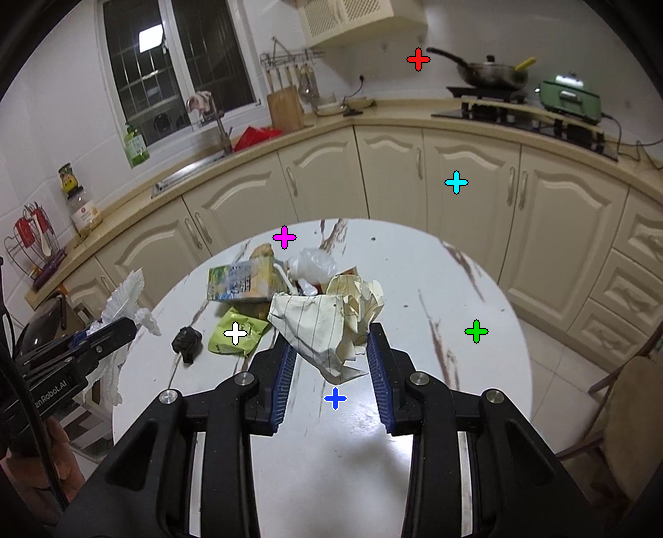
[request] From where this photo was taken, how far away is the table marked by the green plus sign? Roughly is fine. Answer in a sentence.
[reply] By my estimate, the table marked by the green plus sign is 24 centimetres from the camera.
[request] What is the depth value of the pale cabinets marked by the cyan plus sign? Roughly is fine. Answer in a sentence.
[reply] The scene depth at the pale cabinets marked by the cyan plus sign is 89 centimetres.
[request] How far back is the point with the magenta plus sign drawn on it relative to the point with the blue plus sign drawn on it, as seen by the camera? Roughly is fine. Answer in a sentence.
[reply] Depth-wise, the point with the magenta plus sign drawn on it exceeds the point with the blue plus sign drawn on it by 26 centimetres.
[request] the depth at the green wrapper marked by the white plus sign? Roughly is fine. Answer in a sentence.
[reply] In camera coordinates, the green wrapper marked by the white plus sign has a depth of 29 centimetres.
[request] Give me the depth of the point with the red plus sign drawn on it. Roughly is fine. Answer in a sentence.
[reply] From the viewpoint of this photo, the point with the red plus sign drawn on it is 111 centimetres away.
